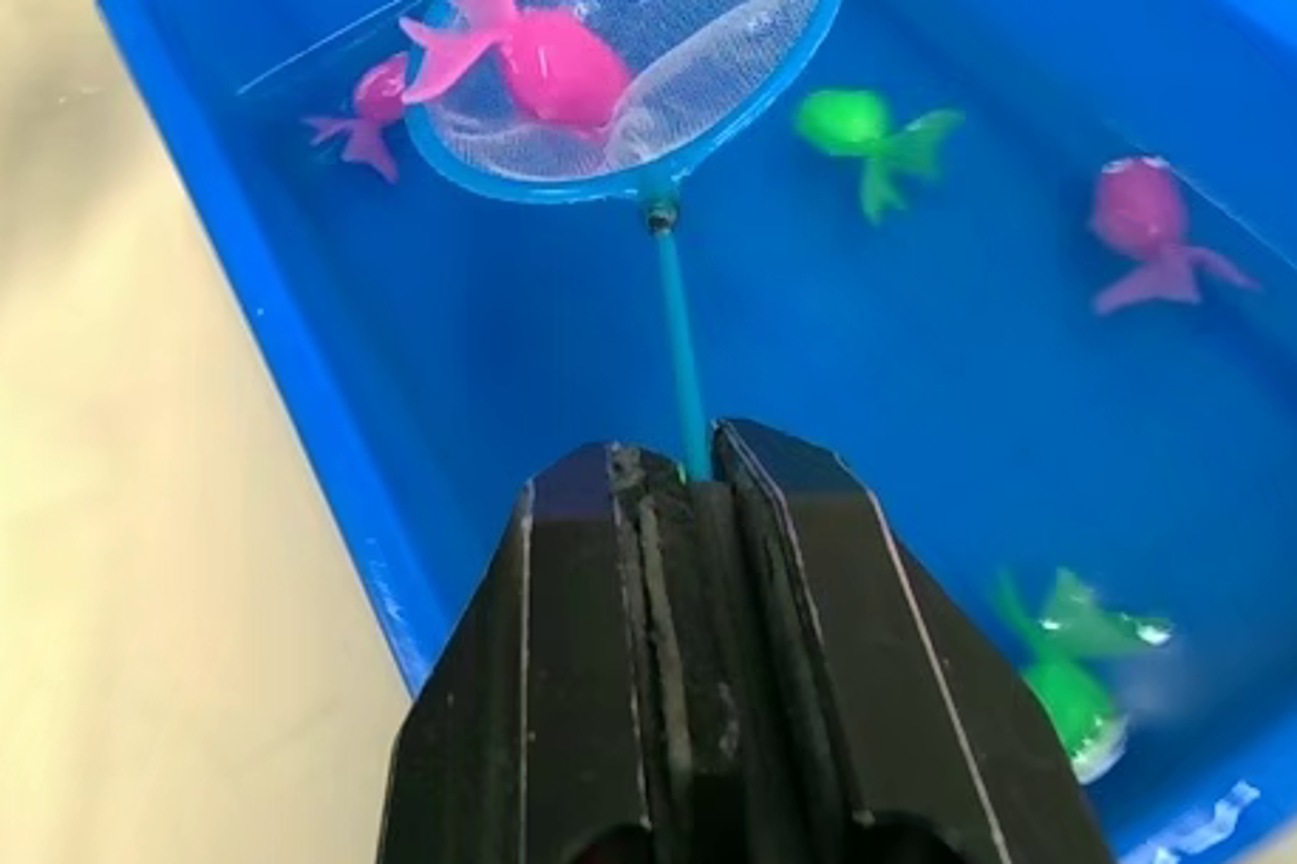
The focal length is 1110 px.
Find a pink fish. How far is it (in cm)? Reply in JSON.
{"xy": [1142, 213], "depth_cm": 22.3}
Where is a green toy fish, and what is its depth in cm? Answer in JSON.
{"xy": [1077, 630], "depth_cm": 19.7}
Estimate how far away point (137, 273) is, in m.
0.323
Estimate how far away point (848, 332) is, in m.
0.238
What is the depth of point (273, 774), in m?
0.242
